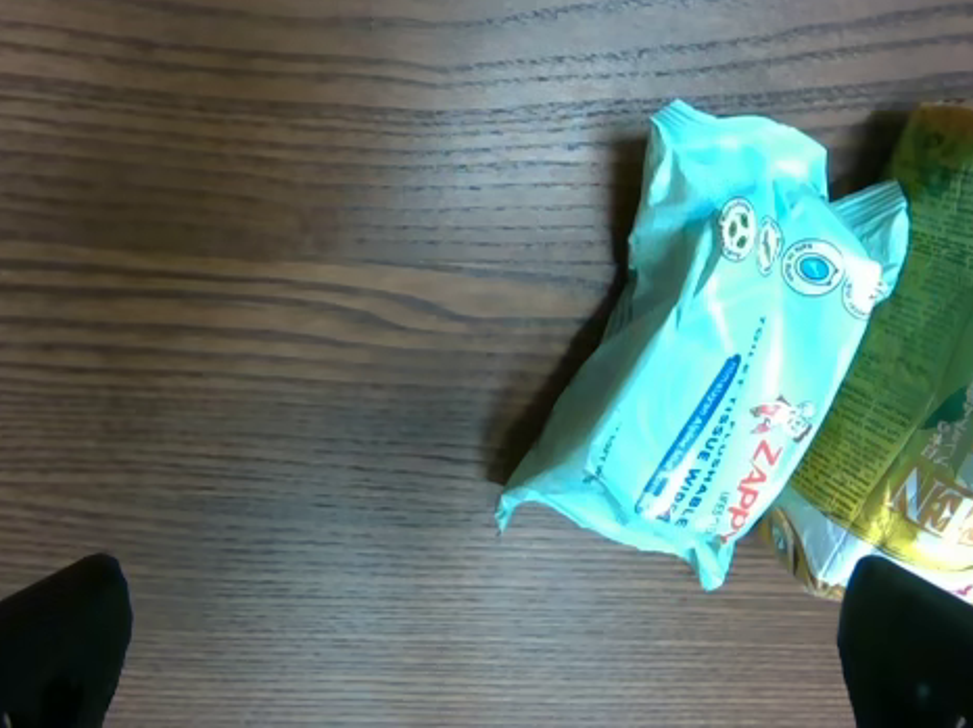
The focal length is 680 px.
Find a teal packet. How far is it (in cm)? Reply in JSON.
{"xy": [765, 265], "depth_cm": 15.9}
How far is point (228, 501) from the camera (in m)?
0.20
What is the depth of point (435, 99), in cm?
17.4
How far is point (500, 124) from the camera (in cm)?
17.7
